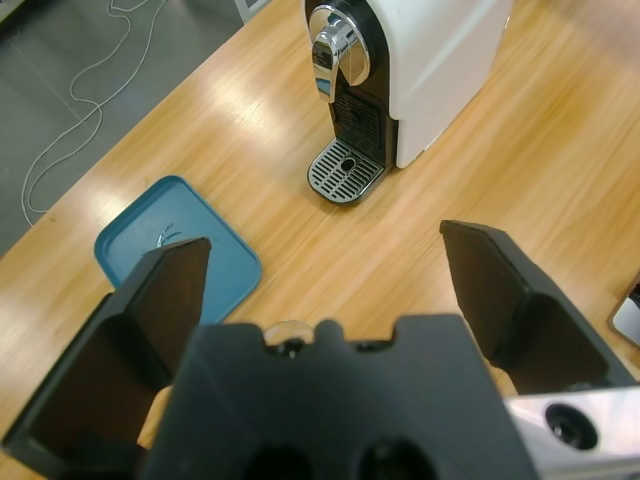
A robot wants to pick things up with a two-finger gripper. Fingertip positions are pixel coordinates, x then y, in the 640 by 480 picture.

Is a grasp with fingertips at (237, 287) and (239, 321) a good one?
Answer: No

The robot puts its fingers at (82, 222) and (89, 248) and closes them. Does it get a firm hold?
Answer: No

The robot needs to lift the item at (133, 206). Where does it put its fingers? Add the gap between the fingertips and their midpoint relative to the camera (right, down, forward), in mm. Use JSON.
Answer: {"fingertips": [[189, 210], [214, 188]], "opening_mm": 47, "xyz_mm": [-181, -86, 431]}

